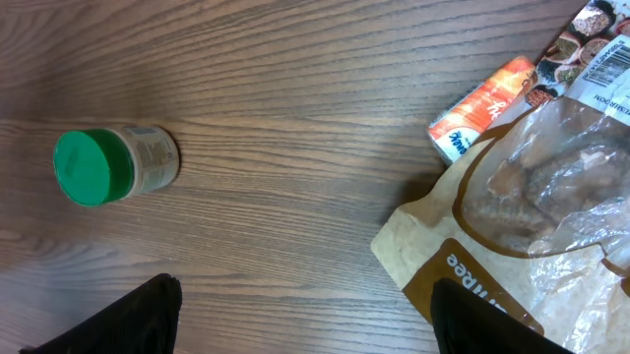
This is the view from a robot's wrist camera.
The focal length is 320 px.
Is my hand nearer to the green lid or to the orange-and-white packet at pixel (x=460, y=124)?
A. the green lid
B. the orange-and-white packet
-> B.
